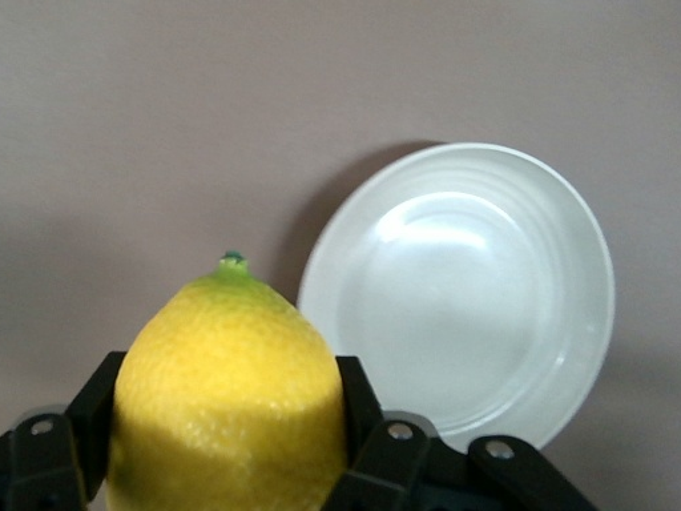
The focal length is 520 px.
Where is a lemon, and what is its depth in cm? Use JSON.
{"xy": [228, 423], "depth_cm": 10.7}
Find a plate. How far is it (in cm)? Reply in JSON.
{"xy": [462, 272], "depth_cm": 30.3}
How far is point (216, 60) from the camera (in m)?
0.274
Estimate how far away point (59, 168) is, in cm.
26.2
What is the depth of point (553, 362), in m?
0.310
